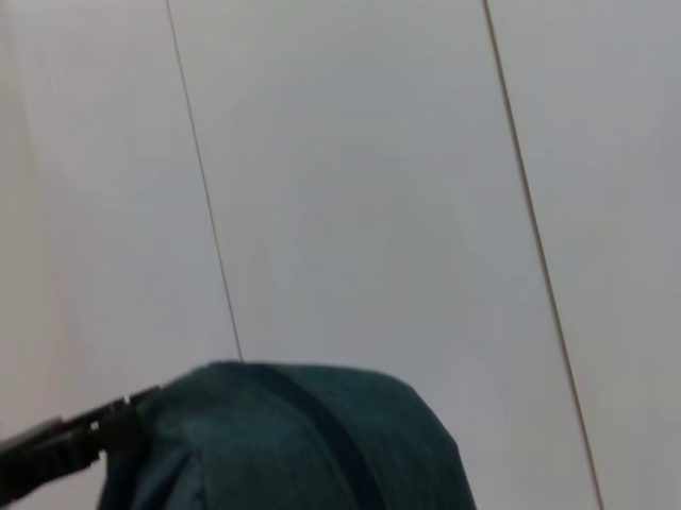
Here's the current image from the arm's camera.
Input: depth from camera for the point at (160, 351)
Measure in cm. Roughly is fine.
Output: About 76 centimeters from the camera.
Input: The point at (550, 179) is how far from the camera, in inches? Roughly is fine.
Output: Maybe 17 inches.
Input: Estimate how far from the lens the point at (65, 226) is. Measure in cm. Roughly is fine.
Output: It's 88 centimeters away.
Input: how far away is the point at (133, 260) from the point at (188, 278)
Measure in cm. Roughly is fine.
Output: About 11 centimeters, straight-line.
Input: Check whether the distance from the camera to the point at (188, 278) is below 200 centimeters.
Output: Yes
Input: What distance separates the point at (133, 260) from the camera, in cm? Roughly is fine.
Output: That's 78 centimeters.
